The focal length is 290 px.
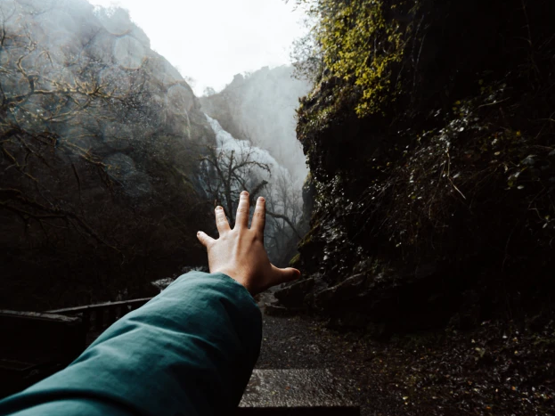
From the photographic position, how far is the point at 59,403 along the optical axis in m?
0.38

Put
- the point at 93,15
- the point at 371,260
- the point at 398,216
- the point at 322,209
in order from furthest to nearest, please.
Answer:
1. the point at 93,15
2. the point at 322,209
3. the point at 371,260
4. the point at 398,216

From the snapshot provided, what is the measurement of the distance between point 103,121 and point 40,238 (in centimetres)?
771

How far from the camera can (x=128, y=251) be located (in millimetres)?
12619

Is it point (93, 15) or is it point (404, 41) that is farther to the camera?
point (93, 15)

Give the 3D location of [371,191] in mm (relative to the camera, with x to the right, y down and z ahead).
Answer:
(2236, -399, 7245)

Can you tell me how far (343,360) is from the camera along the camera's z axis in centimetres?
551

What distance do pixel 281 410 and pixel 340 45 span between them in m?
7.27

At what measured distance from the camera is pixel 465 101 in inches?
211

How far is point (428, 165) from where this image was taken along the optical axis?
17.8ft

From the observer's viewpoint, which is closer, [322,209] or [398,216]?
[398,216]

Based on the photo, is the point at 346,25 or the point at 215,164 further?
the point at 215,164

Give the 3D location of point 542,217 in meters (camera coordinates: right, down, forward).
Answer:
(3.40, 0.14, 4.10)

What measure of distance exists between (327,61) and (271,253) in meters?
23.9

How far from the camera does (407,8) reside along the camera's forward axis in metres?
6.37

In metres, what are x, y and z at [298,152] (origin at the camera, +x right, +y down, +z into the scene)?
(3.35, -9.42, 50.15)

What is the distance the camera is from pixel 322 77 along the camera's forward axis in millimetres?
10432

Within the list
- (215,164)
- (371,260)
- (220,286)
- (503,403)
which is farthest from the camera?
(215,164)

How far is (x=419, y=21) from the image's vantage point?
6.16 m

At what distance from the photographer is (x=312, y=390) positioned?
2.64 metres

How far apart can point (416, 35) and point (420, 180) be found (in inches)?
124

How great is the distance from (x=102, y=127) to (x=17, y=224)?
7663 millimetres

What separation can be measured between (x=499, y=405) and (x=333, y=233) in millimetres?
5489
